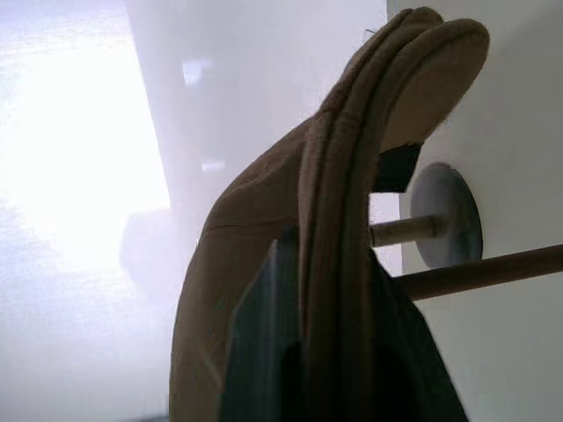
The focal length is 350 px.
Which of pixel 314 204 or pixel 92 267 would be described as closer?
pixel 314 204

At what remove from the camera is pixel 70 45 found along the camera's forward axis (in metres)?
0.593

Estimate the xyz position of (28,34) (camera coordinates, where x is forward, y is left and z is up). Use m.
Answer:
(0.585, 0.433, 0.306)

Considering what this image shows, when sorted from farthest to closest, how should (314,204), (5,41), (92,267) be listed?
1. (92,267)
2. (5,41)
3. (314,204)

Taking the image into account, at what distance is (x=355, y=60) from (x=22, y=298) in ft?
2.986

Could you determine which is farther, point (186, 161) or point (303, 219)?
point (186, 161)

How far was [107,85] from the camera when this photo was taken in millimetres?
618

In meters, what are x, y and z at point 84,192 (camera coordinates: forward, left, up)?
(0.677, 0.387, 0.042)

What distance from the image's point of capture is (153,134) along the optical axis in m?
0.648

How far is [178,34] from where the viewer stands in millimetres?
594

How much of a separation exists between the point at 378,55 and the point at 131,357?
0.889 m

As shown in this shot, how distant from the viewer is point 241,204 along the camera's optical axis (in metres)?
0.123

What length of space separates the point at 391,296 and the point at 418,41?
0.052m

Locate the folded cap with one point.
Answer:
(334, 220)

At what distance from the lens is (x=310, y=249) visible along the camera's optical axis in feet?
0.206

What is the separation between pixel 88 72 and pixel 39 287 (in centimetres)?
46.1

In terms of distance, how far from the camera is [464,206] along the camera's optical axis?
39.0 centimetres

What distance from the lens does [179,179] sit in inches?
26.66
